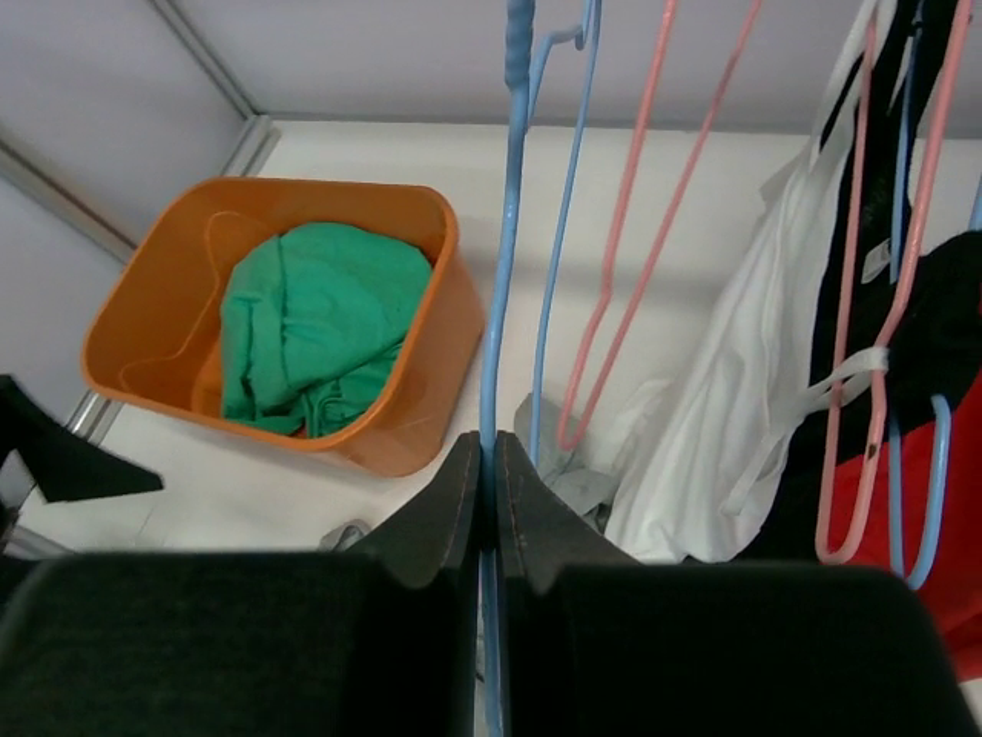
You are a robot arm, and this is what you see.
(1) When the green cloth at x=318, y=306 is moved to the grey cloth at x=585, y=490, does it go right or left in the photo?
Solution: right
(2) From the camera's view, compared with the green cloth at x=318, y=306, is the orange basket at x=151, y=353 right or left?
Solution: left
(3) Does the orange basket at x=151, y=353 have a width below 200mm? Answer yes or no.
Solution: no
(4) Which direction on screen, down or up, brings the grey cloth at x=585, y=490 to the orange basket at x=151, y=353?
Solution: up
